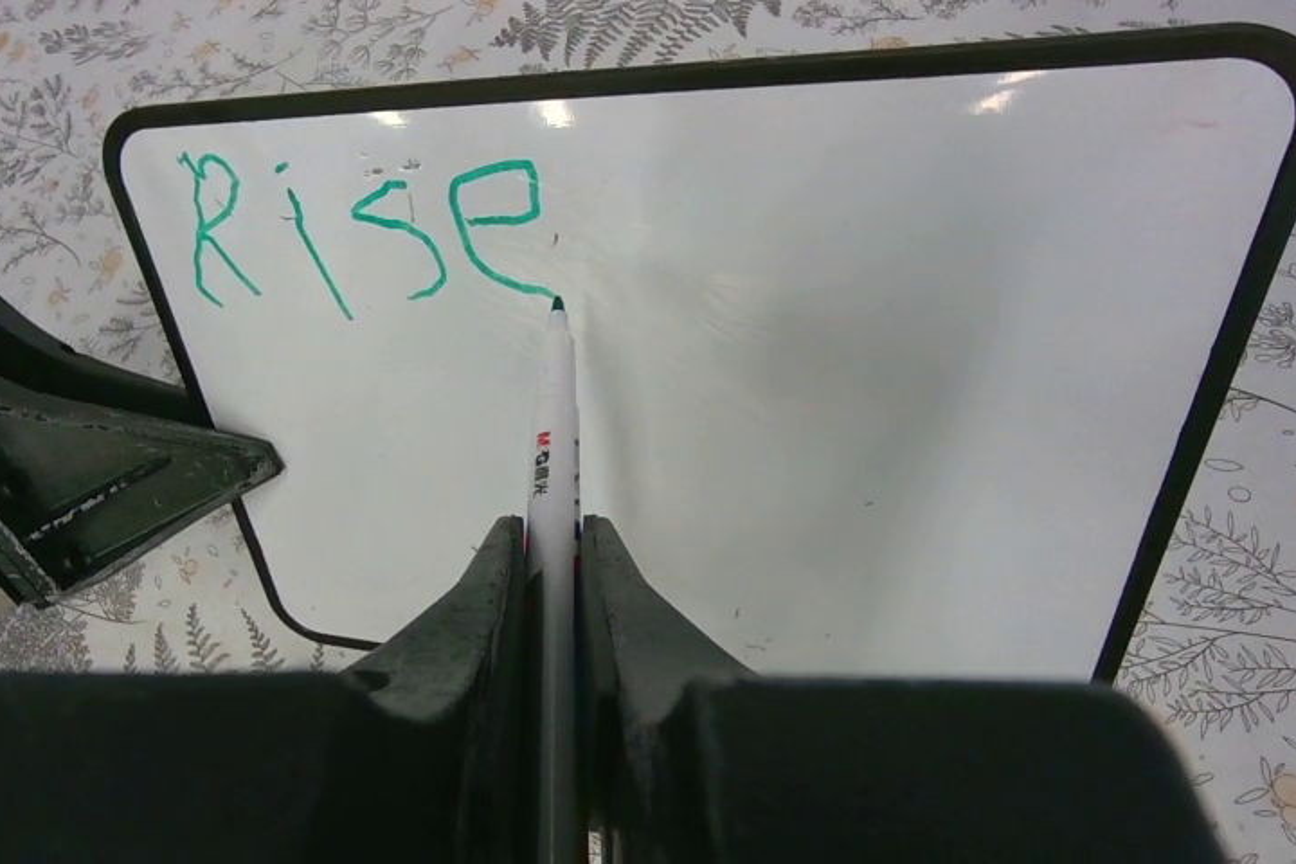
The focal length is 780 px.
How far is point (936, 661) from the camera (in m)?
0.243
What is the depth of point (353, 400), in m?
0.253
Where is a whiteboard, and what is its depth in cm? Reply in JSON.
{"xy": [891, 274], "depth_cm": 18.6}
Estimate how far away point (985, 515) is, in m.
0.212
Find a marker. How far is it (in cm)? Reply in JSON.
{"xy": [553, 517], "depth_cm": 13.2}
